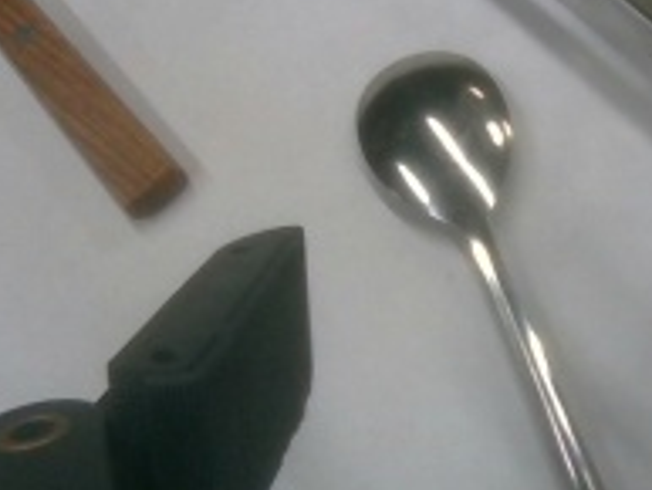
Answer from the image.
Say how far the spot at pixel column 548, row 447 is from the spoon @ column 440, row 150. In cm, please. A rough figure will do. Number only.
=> 8
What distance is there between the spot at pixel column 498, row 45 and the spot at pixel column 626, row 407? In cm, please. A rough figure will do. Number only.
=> 10
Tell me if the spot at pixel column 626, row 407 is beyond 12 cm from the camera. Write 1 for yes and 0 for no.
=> 1
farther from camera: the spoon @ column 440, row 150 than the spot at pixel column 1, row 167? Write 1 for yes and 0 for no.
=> 0
